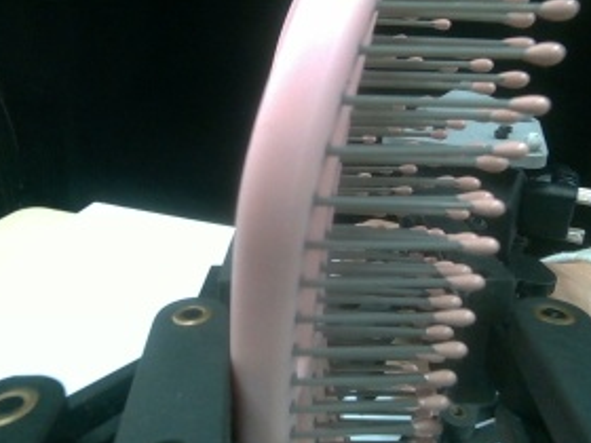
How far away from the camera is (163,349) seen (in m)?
0.07

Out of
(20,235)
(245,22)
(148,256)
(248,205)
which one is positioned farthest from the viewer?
(245,22)

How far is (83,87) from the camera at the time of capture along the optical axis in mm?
1326

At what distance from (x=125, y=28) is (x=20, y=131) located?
0.45m

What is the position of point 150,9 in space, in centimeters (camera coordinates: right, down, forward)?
(-37.1, -54.6, 116.9)

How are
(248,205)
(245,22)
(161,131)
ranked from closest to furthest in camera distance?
(248,205)
(245,22)
(161,131)

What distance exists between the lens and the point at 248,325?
2.44 inches

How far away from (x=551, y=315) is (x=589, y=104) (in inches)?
42.56

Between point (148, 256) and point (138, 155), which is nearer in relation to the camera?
point (148, 256)

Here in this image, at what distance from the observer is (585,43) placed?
0.91m

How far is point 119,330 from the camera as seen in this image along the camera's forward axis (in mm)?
369

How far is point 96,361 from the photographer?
0.34 metres

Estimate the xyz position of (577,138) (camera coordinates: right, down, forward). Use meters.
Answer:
(0.615, -0.182, 0.980)

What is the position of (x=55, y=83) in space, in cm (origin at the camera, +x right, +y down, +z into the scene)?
(-70.5, -40.8, 134.6)

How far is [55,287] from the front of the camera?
41.2 centimetres

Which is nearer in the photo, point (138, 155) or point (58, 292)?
point (58, 292)

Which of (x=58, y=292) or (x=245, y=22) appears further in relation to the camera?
(x=245, y=22)

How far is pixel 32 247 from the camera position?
18.44 inches

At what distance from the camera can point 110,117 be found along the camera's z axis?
4.373 feet

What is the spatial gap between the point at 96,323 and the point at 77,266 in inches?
3.68

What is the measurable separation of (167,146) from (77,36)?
0.39 metres

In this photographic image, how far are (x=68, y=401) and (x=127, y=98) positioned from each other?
1.36 m

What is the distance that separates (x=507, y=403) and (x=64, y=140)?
1.57 meters
